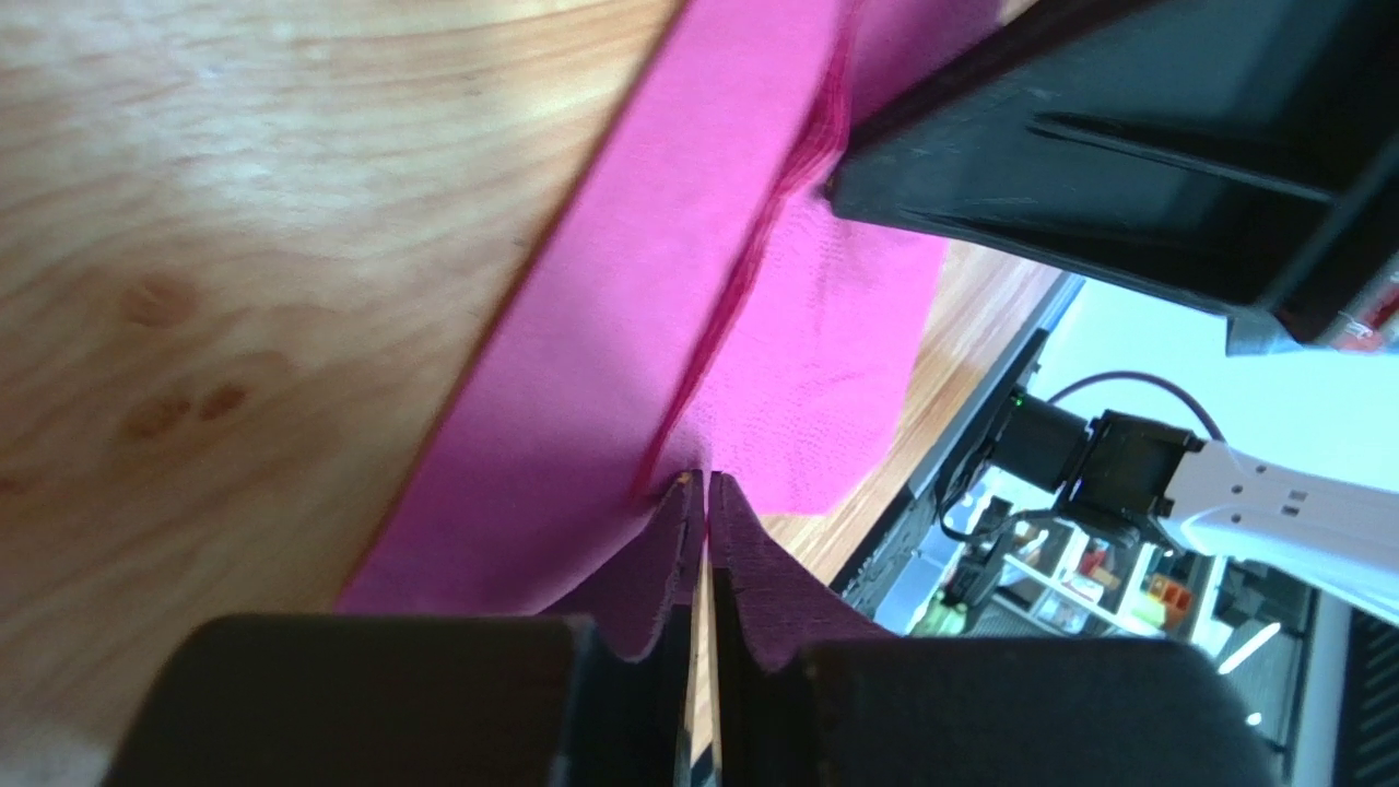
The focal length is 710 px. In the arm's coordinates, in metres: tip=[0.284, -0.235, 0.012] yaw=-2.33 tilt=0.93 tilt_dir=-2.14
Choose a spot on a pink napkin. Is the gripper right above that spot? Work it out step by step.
Pink napkin: at (702, 345)
Spot straight below the gripper: (681, 476)
Gap right in the image ≈ 0.003 m
Gap up in the image ≈ 0.035 m
Image right, in the arm's axes = (cos(yaw), sin(yaw)) = (cos(-2.33), sin(-2.33)) = (-0.688, -0.725)
Image up, in the arm's axes = (-sin(yaw), cos(yaw)) = (0.725, -0.688)
Move = gap right × image right + gap up × image up = 0.003 × (-0.688, -0.725) + 0.035 × (0.725, -0.688) = (0.023, -0.026) m
Goal = tip + move = (0.284, -0.235) + (0.023, -0.026) = (0.307, -0.261) m
Length of the move = √(0.023² + (-0.026)²) = 0.035 m
Lined up (within 0.02 m)? 0.035 ≥ 0.02, so no
